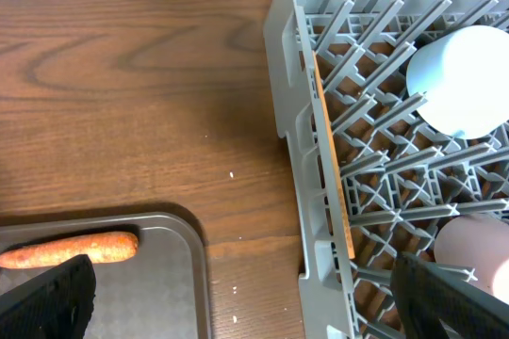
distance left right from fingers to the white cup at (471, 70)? Right by 22.2 cm.
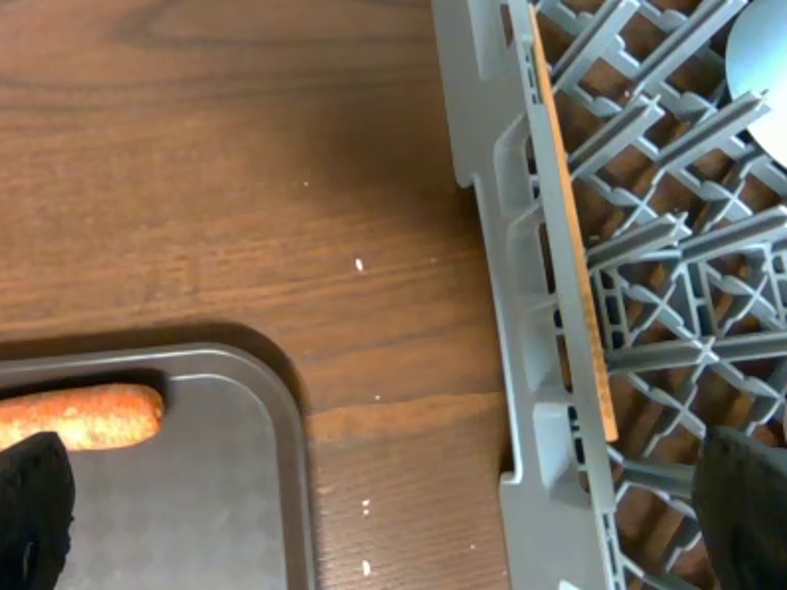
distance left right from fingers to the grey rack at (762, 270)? Right by 21.3 cm.
